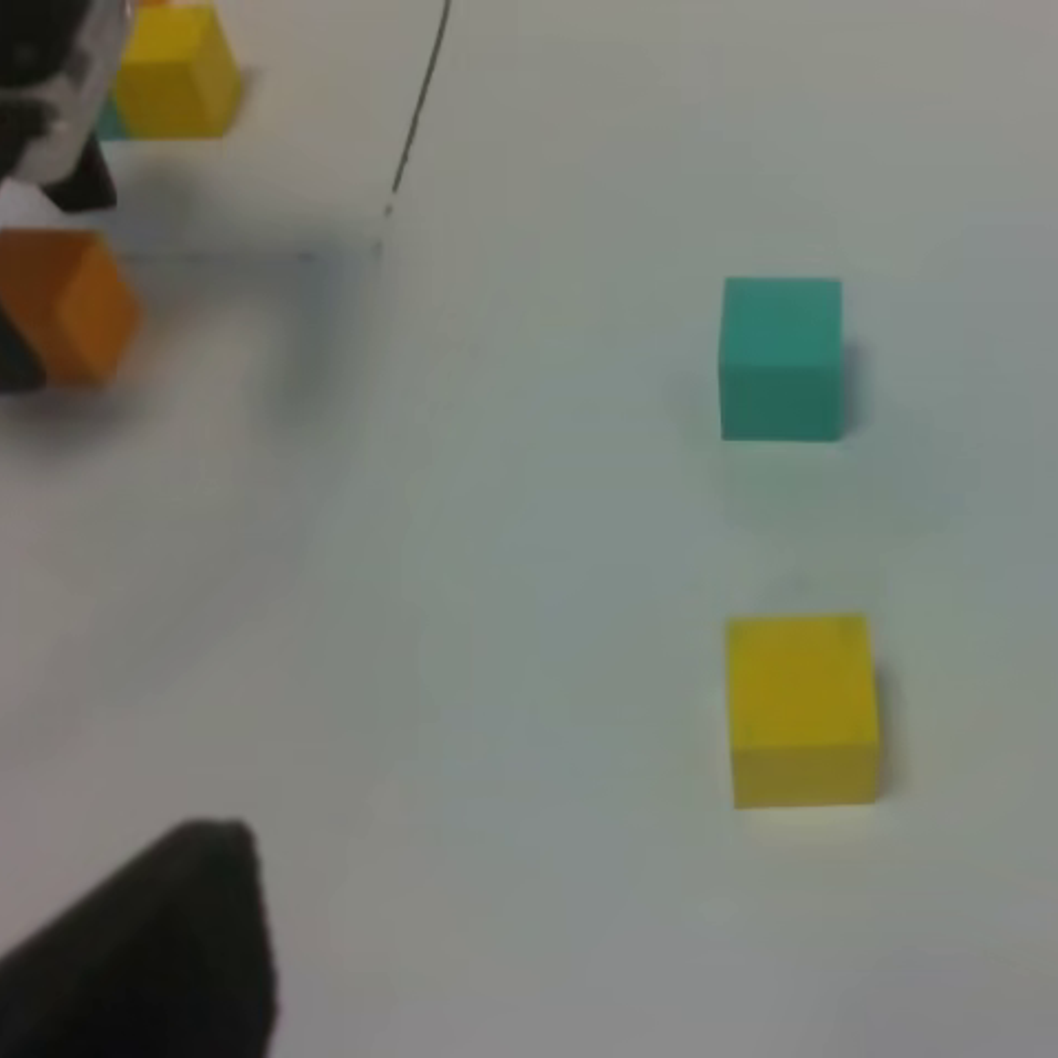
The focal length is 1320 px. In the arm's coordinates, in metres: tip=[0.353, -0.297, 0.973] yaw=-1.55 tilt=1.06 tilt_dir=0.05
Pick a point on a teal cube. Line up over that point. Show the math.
Teal cube: pixel (779, 355)
Where the gripper would land: below the image
Gap right in the image ≈ 0.020 m
Gap up in the image ≈ 0.264 m
Image right, in the arm's axes = (cos(yaw), sin(yaw)) = (cos(-1.55), sin(-1.55)) = (0.021, -1.000)
Image up, in the arm's axes = (-sin(yaw), cos(yaw)) = (1.000, 0.021)
Move = gap right × image right + gap up × image up = 0.020 × (0.021, -1.000) + 0.264 × (1.000, 0.021) = (0.264, -0.014) m
New position = tip + move = (0.353, -0.297) + (0.264, -0.014) = (0.617, -0.311) m
Distance to move = √(0.264² + (-0.014)²) = 0.264 m
Lined up before the move (within 0.02 m)? 0.264 ≥ 0.02, so no
